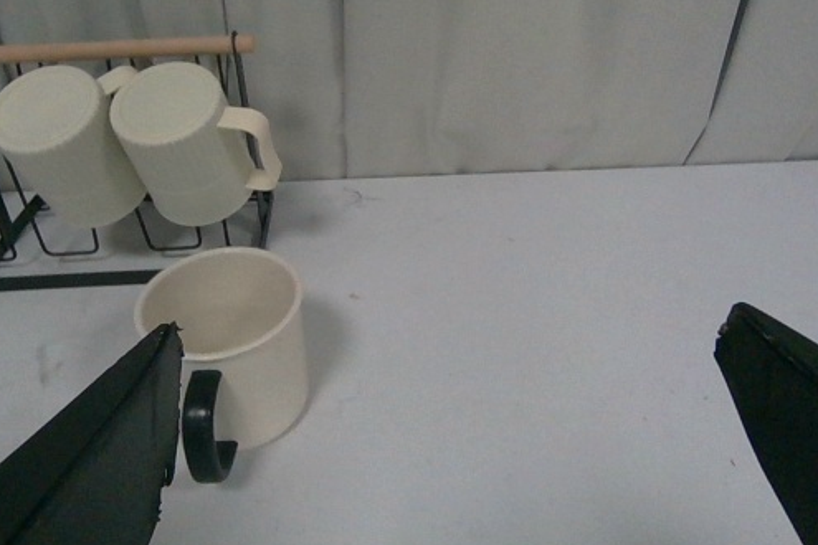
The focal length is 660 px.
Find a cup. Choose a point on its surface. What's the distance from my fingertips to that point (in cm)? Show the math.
Where the fingertips would meet: at (422, 327), depth ≈ 10.0 cm
Cup: at (232, 299), depth ≈ 43.5 cm
Forward = object depth - fingertip depth = 43.5 - 10.0 = 33.5 cm
Right of the fingertips ≈ -10.0 cm
Down from the fingertips ≈ 5.7 cm
Distance = √(forward² + right² + down²) = √(33.5² + (-10.0)² + 5.7²) = 35.4 cm
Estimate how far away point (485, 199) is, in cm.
62.0
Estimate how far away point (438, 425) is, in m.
0.40
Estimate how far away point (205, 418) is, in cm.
31.3
